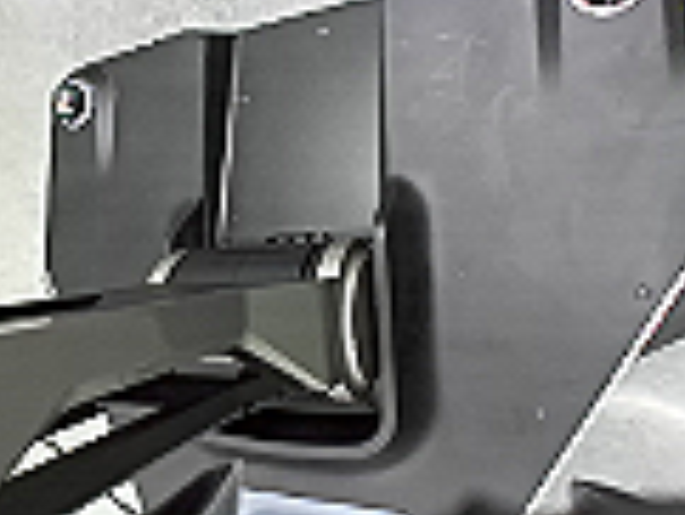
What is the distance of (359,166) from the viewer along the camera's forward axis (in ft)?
1.547

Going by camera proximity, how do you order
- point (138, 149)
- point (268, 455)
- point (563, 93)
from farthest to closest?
point (138, 149), point (268, 455), point (563, 93)

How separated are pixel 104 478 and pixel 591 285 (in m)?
0.322

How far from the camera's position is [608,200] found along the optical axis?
0.366 metres

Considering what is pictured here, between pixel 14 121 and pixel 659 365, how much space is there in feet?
3.838

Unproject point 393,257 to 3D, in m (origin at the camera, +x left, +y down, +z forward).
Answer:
(-0.040, 0.000, 0.407)

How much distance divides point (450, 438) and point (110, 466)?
9.91 inches

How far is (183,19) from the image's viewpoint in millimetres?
843

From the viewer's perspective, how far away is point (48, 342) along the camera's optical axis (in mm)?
168

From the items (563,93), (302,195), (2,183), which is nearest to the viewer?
(563,93)

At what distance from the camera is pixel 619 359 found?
1.145 ft

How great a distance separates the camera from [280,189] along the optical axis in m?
0.510

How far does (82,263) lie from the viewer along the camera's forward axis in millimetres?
570

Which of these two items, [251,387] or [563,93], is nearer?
[251,387]

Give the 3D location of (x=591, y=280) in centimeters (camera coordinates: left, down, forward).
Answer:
(-17.5, 1.6, 36.4)

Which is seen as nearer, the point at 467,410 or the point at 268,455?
the point at 467,410

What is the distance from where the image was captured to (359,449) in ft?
1.238

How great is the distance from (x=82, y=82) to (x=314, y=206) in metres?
0.317

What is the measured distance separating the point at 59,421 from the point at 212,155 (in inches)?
13.02

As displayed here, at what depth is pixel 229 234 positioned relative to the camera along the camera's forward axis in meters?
0.526

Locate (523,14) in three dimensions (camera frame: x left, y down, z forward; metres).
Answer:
(-0.140, -0.189, 0.397)

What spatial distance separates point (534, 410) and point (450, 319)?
86mm

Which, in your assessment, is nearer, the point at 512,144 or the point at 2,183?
the point at 512,144
